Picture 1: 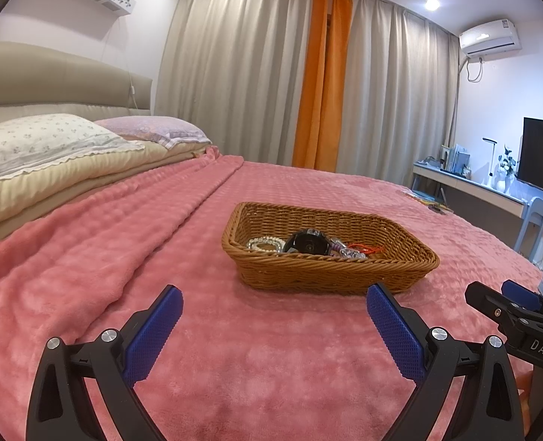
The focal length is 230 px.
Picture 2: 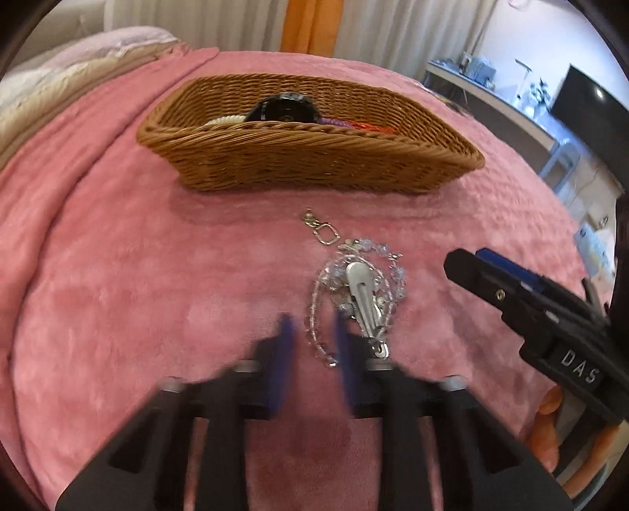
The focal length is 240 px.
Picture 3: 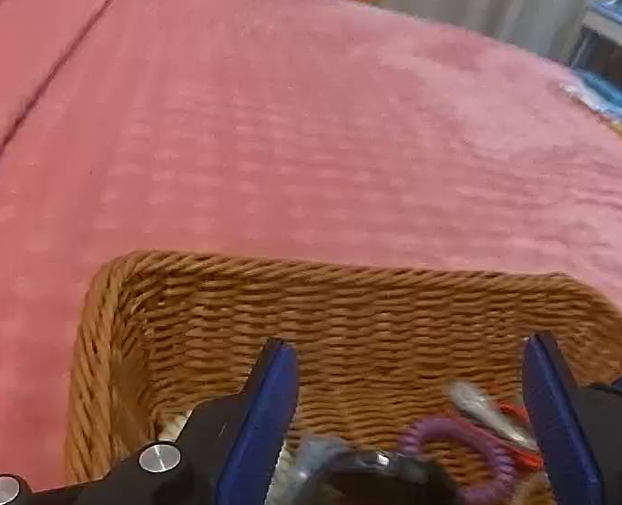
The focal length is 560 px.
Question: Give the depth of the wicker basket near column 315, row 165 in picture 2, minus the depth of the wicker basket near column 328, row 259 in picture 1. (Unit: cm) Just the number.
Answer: -7.0

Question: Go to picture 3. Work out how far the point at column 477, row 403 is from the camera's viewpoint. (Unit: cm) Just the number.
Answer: 26.6

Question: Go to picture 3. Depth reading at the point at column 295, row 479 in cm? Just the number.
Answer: 20.0

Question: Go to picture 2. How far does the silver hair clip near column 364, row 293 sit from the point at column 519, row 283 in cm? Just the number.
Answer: 8.3

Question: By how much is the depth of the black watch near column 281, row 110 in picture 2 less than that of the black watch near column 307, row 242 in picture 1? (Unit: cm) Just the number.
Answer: 12.9

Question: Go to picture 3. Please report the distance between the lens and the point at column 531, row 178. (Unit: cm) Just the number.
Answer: 58.6

